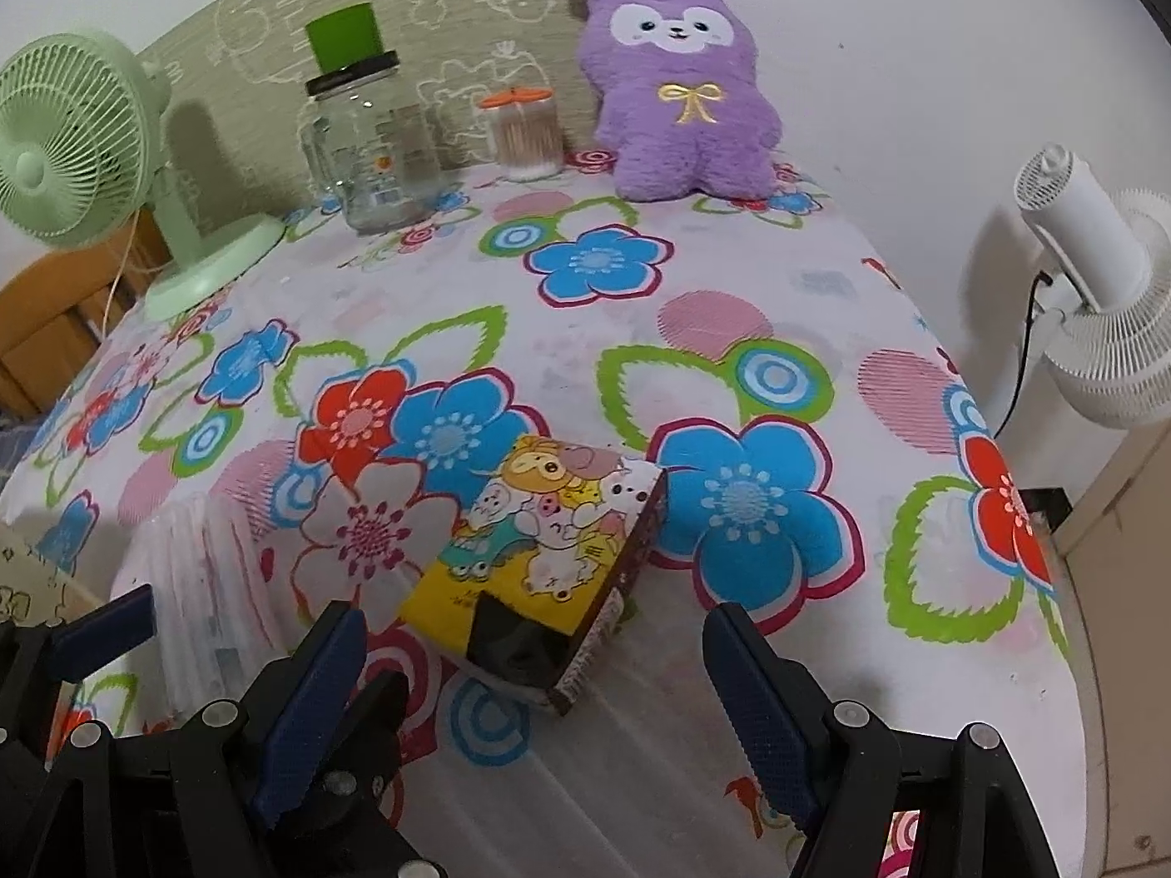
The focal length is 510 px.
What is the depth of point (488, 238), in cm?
31.3
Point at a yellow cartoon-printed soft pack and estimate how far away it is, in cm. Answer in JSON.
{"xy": [530, 581], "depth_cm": 13.0}
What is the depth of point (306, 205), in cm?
47.8
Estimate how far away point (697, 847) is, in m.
0.099
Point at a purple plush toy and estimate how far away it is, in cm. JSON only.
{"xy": [669, 59], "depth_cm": 25.5}
